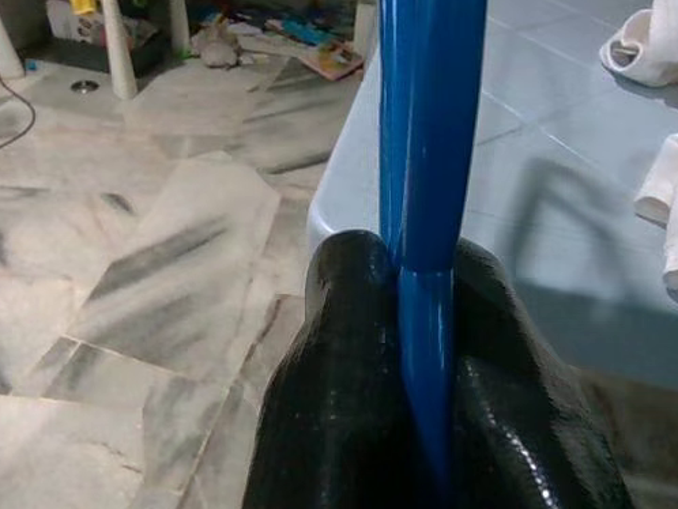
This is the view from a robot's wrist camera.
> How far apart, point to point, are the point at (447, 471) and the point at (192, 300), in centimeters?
106.9 centimeters
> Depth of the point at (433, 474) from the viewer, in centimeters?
6.2 centimeters
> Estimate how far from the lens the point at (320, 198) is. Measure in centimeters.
22.9 centimeters
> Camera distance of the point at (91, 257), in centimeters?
115.0 centimeters
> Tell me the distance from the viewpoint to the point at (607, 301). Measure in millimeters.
203 millimeters
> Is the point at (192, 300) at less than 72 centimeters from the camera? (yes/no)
No
